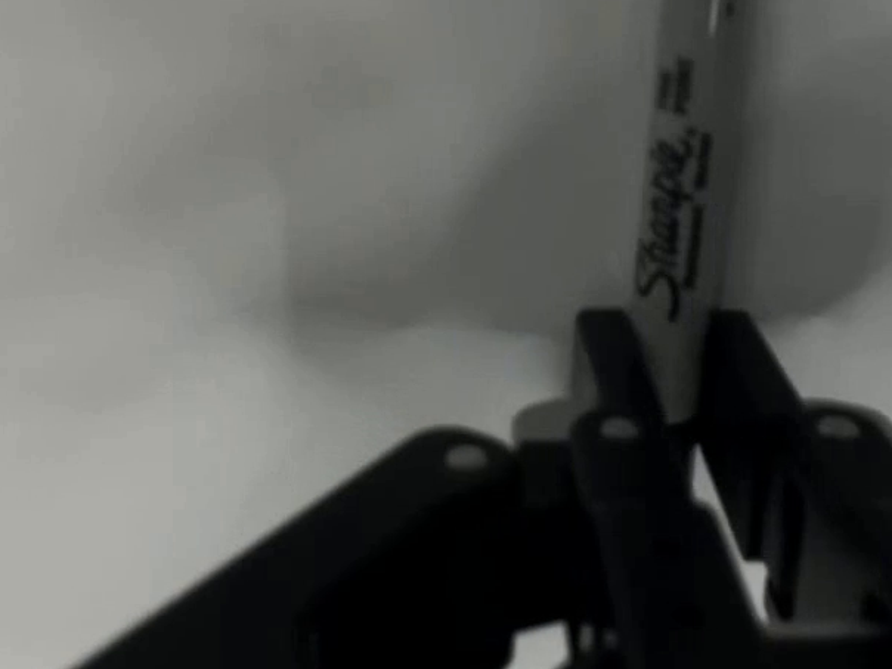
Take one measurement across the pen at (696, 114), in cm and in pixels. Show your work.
True size ≈ 1.3 cm
Opposite edges: (651, 110), (742, 119)
Size in the image = √((742 − 651)² + (119 − 110)²) = 91 px
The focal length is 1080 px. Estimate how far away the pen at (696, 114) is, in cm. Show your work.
Depth = focal length × true size / size in the image = 1080 × 1.3 / 91 = 15.4 cm
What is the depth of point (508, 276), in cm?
17.6
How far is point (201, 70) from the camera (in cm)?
15.8
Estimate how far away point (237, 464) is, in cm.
19.0
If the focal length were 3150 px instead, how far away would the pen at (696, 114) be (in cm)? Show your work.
Depth = focal length × true size / size in the image = 3150 × 1.3 / 91 = 45.0 cm
